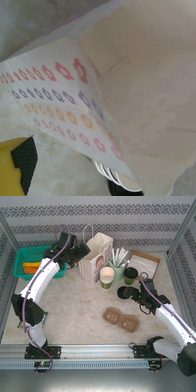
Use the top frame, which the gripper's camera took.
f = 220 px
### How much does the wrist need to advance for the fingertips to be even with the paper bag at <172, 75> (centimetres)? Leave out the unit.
18

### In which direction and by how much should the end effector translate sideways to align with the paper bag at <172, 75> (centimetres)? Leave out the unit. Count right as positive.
6

